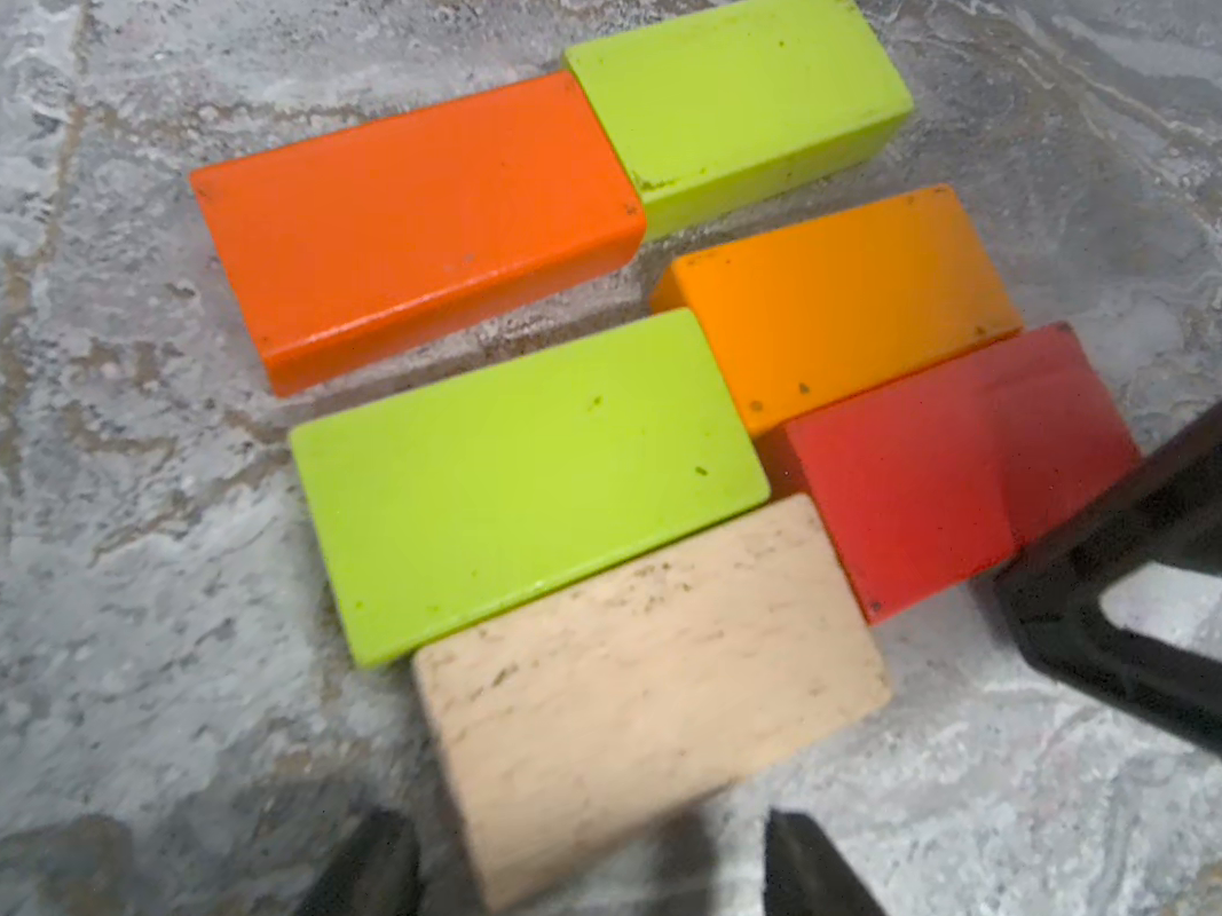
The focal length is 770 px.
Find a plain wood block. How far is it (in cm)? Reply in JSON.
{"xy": [649, 691], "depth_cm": 9.0}
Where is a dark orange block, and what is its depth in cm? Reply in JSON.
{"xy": [412, 222], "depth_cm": 10.2}
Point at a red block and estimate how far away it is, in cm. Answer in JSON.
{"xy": [938, 464], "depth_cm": 10.7}
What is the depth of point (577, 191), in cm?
11.0
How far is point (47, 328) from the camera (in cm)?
9.8
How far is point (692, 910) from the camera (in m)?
0.09
